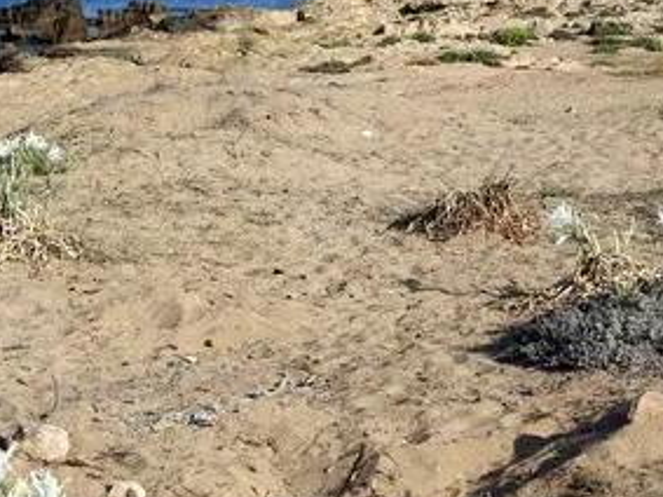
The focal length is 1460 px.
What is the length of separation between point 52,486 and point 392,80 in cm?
1516

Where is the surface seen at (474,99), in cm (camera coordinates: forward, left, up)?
(1643, -160, 166)

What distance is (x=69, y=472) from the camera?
227 inches

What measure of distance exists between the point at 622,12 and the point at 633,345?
21.2 meters

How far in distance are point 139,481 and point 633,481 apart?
1913mm

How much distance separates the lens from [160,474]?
578 cm

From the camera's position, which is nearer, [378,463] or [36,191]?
[378,463]

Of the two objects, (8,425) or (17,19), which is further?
(17,19)

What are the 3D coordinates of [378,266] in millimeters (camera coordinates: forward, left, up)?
(8805, -283, -107)

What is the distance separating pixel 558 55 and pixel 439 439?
51.7ft

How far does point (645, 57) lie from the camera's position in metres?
20.6

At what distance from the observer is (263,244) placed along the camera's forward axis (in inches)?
368

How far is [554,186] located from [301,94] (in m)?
3.56

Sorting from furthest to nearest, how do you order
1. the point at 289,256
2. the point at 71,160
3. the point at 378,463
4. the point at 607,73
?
the point at 607,73 → the point at 71,160 → the point at 289,256 → the point at 378,463

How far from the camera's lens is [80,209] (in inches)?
405

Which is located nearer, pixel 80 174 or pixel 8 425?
pixel 8 425

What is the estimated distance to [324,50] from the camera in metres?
22.5

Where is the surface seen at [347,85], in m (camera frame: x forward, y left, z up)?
(17.51, -0.19, 1.94)

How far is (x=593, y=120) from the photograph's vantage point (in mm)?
14468

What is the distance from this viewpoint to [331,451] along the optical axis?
5.99 metres

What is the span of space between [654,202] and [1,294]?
4.61m

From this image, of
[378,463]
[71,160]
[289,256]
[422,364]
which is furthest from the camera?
[71,160]

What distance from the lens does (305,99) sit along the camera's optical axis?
1358cm
